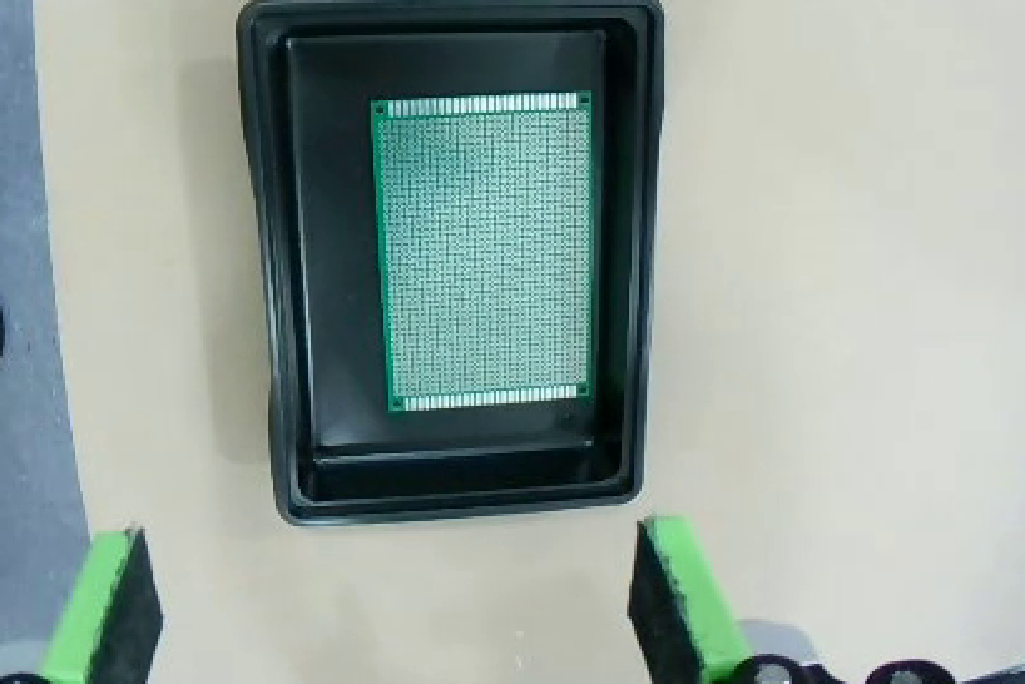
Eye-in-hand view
<question>What's the depth of the black tray at x=357, y=457 in this frame?
A. 29.0 inches
B. 13.6 inches</question>
<answer>B.</answer>
<question>Determine the physical width of the green board at x=484, y=176.
A. 3.1 inches
B. 6.3 inches
C. 12.8 inches
D. 1.5 inches</question>
<answer>A.</answer>
<question>What's the physical length of the green board at x=484, y=176?
A. 7.3 inches
B. 4.6 inches</question>
<answer>B.</answer>
